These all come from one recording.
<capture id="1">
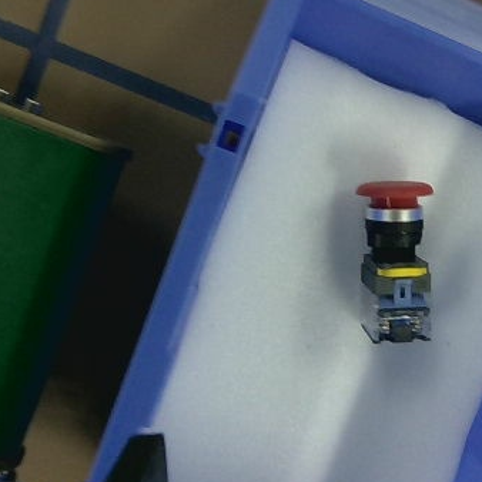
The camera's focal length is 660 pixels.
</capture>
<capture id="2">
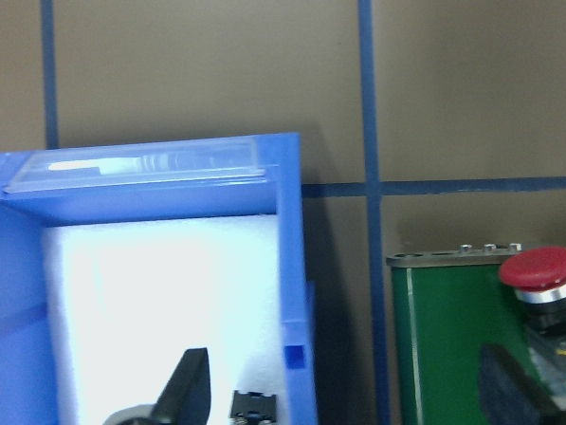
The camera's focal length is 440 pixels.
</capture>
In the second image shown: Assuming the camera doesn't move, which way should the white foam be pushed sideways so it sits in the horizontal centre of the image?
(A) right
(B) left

A

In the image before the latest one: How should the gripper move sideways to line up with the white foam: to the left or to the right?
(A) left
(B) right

A

